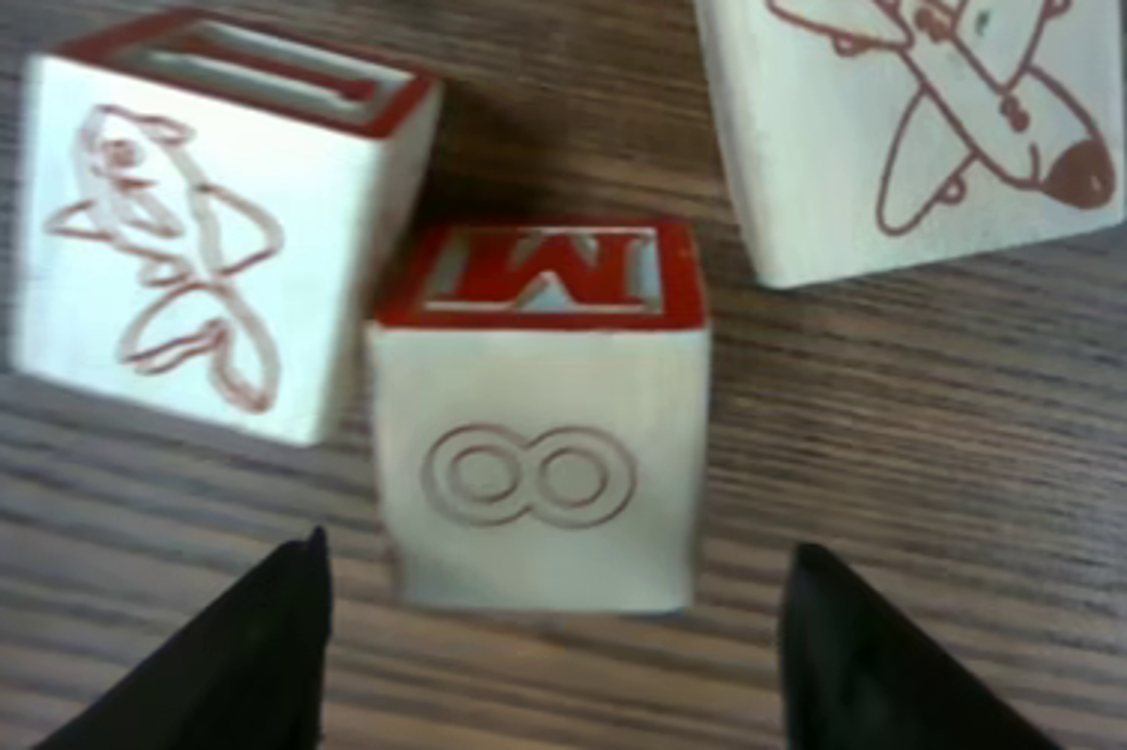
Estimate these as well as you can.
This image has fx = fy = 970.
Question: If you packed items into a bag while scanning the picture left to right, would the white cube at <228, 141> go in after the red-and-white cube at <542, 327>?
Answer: no

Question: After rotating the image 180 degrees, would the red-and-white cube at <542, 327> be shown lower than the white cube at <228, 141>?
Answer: no

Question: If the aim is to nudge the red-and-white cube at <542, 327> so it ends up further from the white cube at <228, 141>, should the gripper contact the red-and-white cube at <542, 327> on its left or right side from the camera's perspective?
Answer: left

